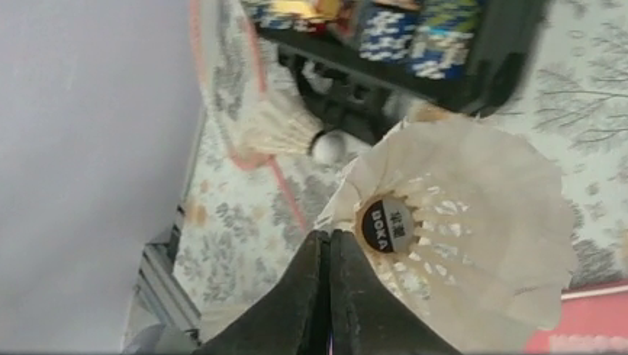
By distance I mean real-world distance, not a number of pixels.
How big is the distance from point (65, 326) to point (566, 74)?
814 millimetres

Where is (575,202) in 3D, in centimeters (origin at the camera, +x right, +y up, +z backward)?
(16.0, -1.5, -37.8)

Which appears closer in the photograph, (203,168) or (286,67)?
(286,67)

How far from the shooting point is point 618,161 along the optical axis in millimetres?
357

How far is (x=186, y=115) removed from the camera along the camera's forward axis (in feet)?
2.966

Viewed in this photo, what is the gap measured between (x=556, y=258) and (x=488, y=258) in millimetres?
19

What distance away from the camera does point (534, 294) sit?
168 millimetres

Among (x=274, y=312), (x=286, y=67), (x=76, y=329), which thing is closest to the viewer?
(x=274, y=312)

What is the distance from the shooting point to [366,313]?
9.2 cm

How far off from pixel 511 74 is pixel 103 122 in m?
0.604

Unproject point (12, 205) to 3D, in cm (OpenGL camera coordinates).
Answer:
(-39.1, -3.5, -82.6)

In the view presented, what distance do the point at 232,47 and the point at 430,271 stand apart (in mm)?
626

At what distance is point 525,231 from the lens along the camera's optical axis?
17.1 cm

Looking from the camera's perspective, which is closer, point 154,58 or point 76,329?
point 154,58

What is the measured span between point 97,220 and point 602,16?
0.730 meters

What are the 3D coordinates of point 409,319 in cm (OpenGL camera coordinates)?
(1.4, -2.0, -9.0)

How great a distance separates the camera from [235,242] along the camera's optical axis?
2.374ft

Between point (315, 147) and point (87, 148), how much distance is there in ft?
1.381

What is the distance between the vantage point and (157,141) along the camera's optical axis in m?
0.896

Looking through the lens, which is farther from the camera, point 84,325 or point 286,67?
point 84,325

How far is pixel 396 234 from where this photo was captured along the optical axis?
0.568ft

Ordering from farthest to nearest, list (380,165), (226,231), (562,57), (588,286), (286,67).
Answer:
(226,231) > (286,67) > (562,57) > (588,286) > (380,165)

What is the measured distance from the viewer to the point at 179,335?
810 millimetres
